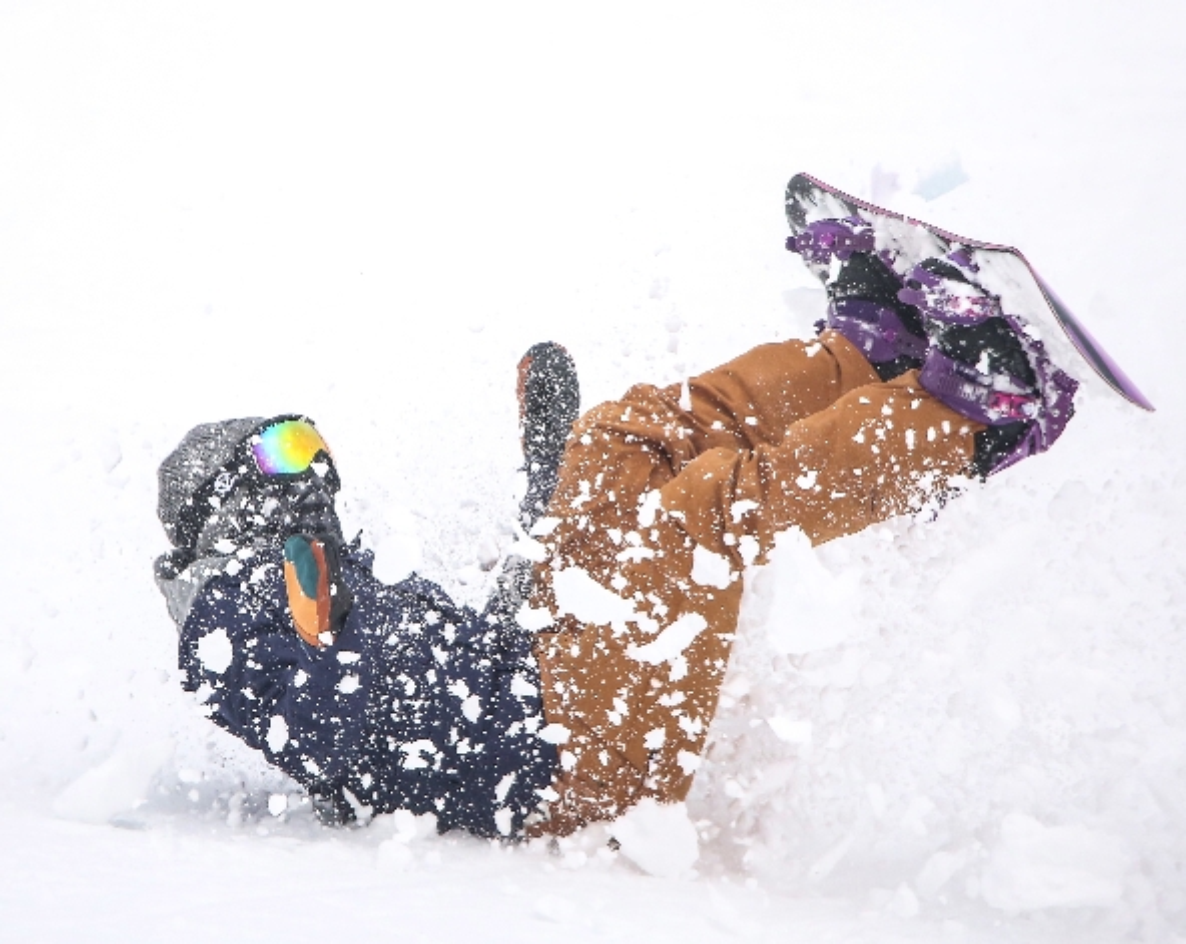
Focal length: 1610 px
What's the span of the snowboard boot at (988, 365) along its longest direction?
about 0.32 metres
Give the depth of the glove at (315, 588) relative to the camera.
about 2.22 metres
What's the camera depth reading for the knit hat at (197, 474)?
about 2.44 metres
